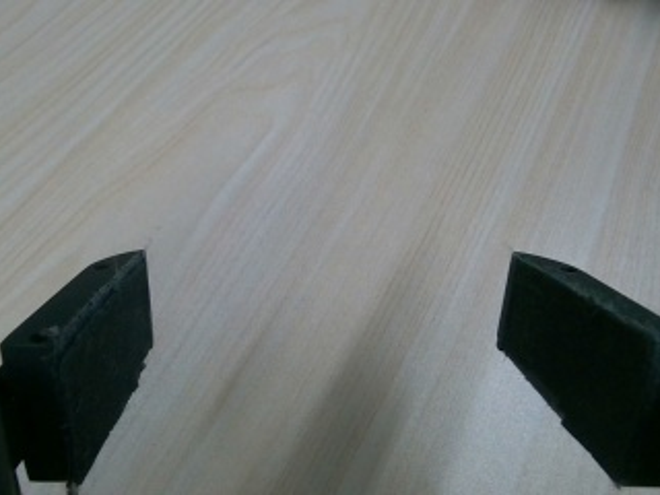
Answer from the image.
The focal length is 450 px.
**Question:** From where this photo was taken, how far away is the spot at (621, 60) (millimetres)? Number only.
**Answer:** 209

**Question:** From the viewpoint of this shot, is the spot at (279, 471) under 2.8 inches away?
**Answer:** No

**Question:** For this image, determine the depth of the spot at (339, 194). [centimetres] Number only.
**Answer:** 16.6

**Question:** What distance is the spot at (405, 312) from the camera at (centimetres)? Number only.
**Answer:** 14.8

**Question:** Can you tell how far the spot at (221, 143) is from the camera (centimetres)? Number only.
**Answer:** 17.1

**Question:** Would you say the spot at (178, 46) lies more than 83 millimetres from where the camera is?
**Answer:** Yes

